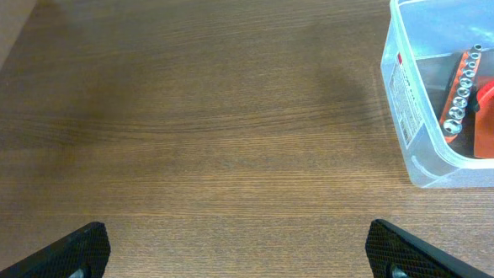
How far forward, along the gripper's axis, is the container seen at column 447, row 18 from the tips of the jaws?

around 236 mm

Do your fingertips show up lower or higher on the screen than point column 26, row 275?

higher

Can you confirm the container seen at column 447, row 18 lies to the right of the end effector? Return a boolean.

true

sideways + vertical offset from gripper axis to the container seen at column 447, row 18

right by 214 mm and up by 61 mm

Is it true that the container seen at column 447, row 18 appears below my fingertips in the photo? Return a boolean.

false

